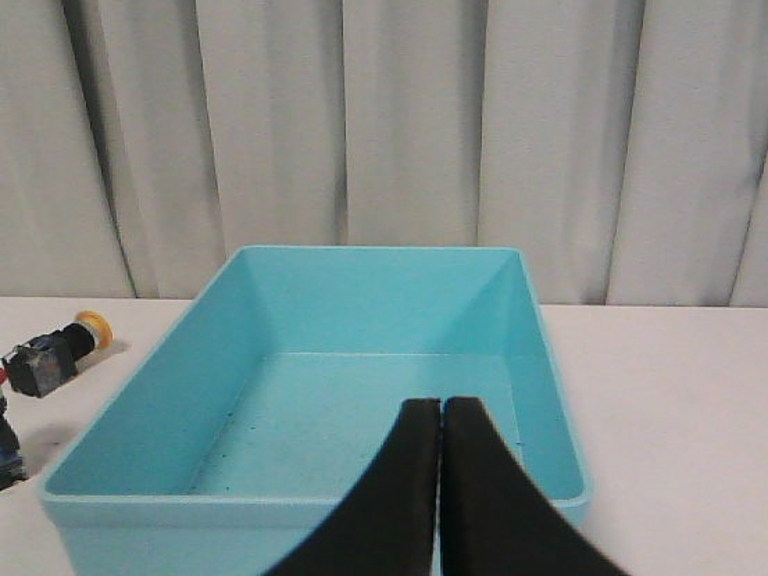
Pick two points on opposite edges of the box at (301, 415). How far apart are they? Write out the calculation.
True span ≈ 26.6 cm
Opposite edges: (42, 480), (550, 353)
Span in pixels = √((550 - 42)² + (480 - 353)²) = 524 px
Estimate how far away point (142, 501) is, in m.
0.282
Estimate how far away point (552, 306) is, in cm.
69.6
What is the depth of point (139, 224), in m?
0.677
